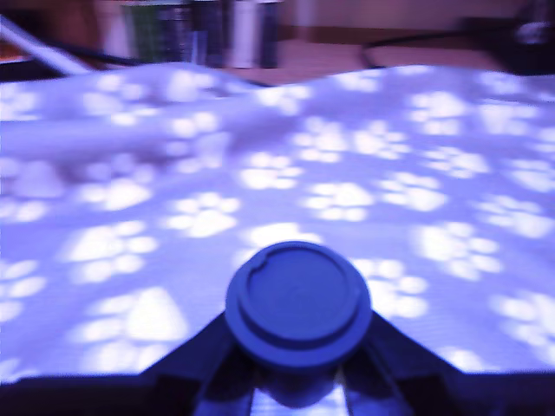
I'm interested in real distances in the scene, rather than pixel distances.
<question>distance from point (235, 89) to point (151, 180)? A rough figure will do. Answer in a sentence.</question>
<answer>Measured point to point, point (235, 89) and point (151, 180) are 3 inches apart.</answer>
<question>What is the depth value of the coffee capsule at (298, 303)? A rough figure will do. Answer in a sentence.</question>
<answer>From the lens, the coffee capsule at (298, 303) is about 4 inches away.</answer>
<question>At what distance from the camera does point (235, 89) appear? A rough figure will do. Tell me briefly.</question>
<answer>Point (235, 89) sits 9 inches from the camera.</answer>
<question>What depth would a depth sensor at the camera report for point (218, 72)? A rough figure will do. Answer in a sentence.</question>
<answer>In this image, the depth of point (218, 72) is roughly 10 inches.</answer>
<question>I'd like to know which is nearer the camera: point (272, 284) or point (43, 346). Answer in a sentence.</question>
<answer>Between point (272, 284) and point (43, 346), the one that comes first in depth is point (272, 284).</answer>
